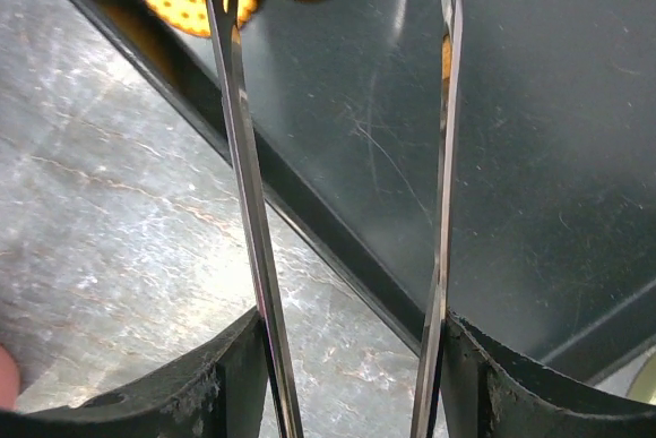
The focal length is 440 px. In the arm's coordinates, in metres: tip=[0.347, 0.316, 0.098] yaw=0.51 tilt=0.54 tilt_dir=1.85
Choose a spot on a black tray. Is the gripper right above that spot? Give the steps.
Black tray: at (587, 249)
Spot straight below the gripper: (333, 254)
Offset right in the picture ~ 0.145 m
Offset up in the picture ~ -0.013 m
Picture right, in the arm's axes = (cos(yaw), sin(yaw)) = (cos(0.51), sin(0.51)) = (0.873, 0.488)
Picture up, in the arm's axes = (-sin(yaw), cos(yaw)) = (-0.488, 0.873)
Move = offset right * picture right + offset up * picture up = 0.145 * (0.873, 0.488) + (-0.013) * (-0.488, 0.873) = (0.133, 0.059) m
New position = tip + move = (0.347, 0.316) + (0.133, 0.059) = (0.480, 0.375) m
Distance to move = sqrt(0.133**2 + 0.059**2) = 0.145 m
Lined up (within 0.02 m)? 0.145 >= 0.02, so no
